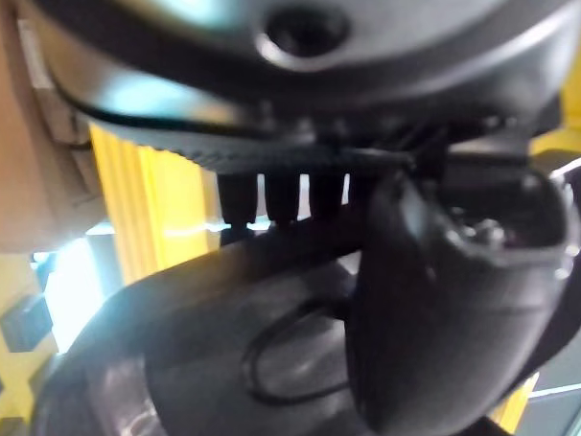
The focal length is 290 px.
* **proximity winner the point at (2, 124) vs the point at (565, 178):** point at (565, 178)
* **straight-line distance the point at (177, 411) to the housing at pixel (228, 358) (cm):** 2.7
